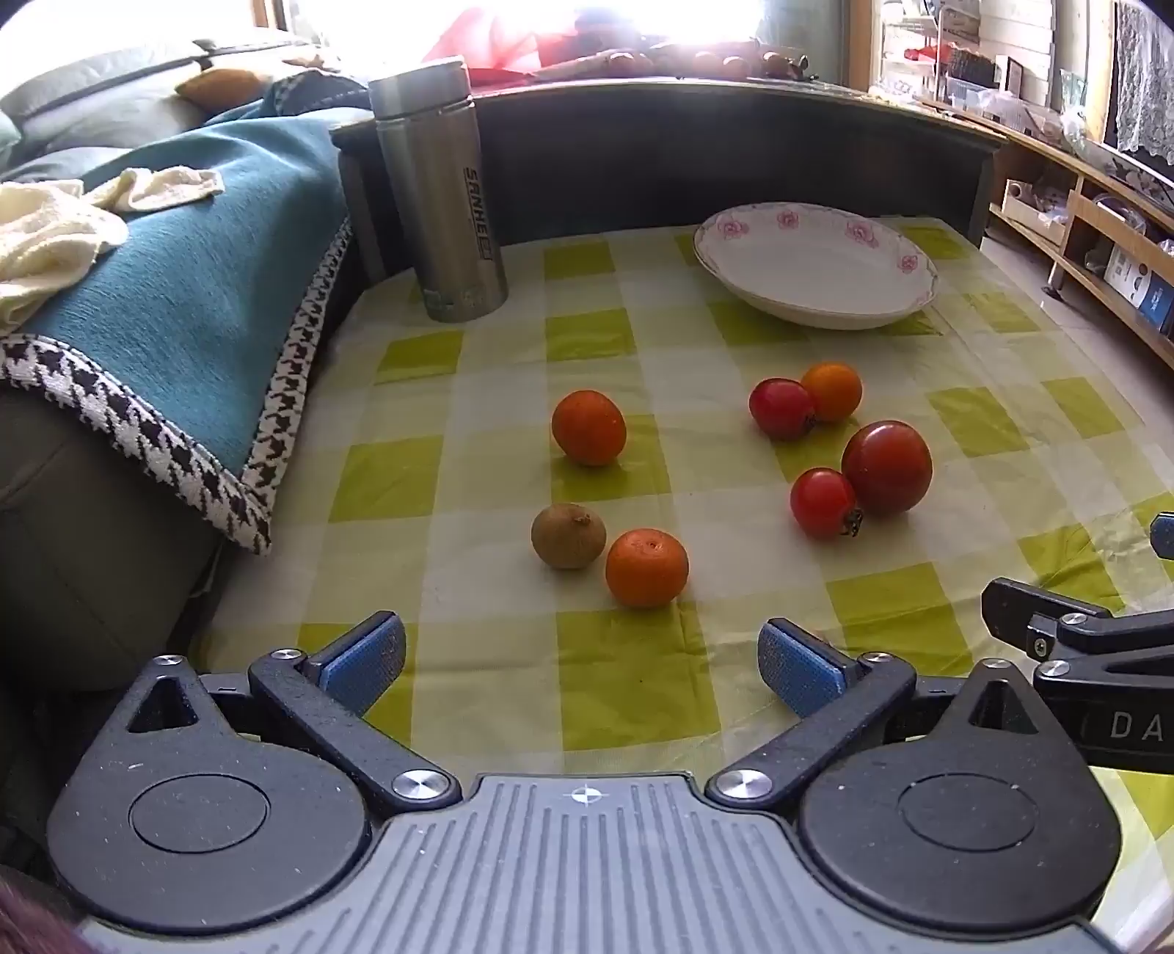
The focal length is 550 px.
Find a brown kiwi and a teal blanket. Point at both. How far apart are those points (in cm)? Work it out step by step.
Brown kiwi: pixel (569, 534), depth: about 21.3 cm
Teal blanket: pixel (181, 349), depth: about 19.8 cm
Difference across the image: about 19.9 cm
Depth difference = 21.3 - 19.8 = 1.5 cm
Straight-line distance = sqrt(difference across the image^2 + depth difference^2) = sqrt(19.9^2 + 1.5^2) = 20.0 cm
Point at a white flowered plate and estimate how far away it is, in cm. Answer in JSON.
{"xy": [817, 266], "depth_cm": 36.7}
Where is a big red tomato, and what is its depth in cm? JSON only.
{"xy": [886, 461], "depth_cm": 20.8}
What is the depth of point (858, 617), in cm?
19.8
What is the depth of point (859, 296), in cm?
33.8
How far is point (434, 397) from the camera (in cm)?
31.1
